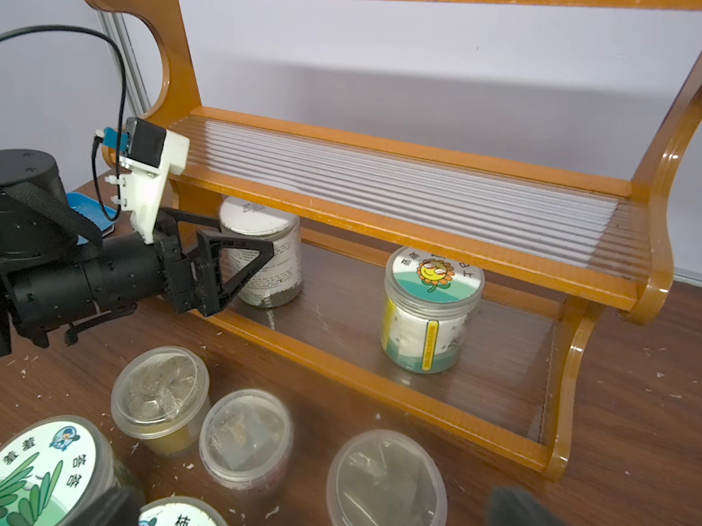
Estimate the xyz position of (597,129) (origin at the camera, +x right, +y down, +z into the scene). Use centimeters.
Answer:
(27.5, -14.0, 49.4)

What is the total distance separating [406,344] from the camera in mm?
365

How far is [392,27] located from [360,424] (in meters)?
0.457

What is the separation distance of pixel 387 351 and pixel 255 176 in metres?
0.213

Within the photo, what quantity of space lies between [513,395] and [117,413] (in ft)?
1.174

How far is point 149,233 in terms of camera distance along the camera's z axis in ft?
0.987

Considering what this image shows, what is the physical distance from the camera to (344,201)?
0.350 metres

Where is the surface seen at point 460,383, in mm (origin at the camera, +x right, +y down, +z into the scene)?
(104, 111, 385)

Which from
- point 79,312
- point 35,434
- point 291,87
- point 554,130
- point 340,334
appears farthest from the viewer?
point 291,87

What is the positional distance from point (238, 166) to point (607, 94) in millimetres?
408

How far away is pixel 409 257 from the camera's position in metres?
0.371

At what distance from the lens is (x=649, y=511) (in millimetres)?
320

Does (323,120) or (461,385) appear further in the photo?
(323,120)

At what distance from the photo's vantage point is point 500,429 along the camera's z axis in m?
0.344

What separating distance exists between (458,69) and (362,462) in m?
0.453

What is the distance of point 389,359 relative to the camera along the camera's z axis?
15.45 inches

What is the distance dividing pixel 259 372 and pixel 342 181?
0.203 meters

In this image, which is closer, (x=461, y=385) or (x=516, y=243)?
(x=516, y=243)

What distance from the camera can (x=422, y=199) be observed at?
0.353m

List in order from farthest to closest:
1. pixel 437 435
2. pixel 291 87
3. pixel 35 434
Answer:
pixel 291 87 > pixel 437 435 > pixel 35 434

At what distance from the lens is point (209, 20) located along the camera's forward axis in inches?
24.53

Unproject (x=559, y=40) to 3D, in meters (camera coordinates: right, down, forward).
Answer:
(0.218, -0.222, 0.467)
